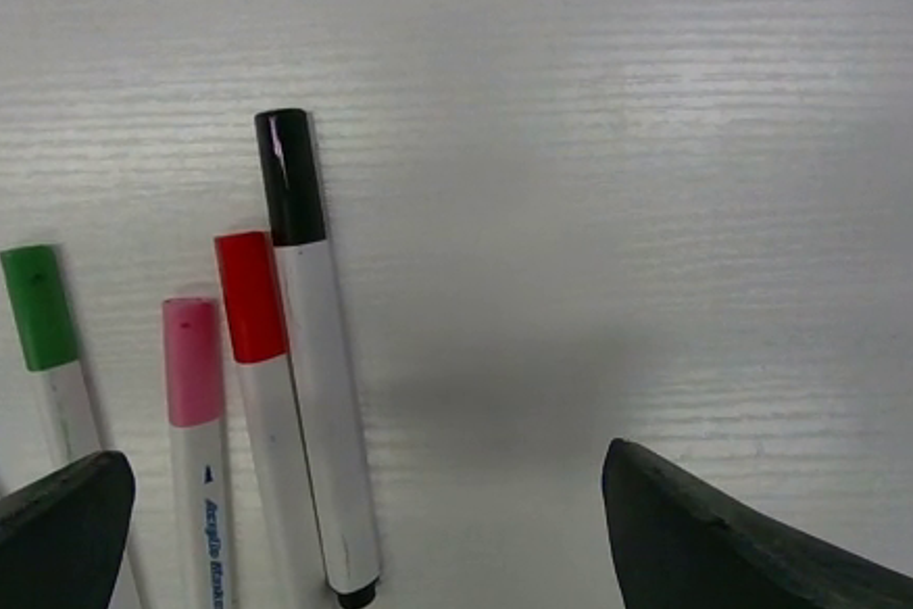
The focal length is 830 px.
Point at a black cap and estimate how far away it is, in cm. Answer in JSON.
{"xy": [290, 172], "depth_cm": 18.9}
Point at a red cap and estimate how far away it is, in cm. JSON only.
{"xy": [244, 255], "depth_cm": 19.5}
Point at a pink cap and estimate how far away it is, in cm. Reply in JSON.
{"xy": [192, 353], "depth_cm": 20.2}
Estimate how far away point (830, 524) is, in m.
0.20
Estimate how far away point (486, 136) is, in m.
0.19
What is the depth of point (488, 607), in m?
0.21
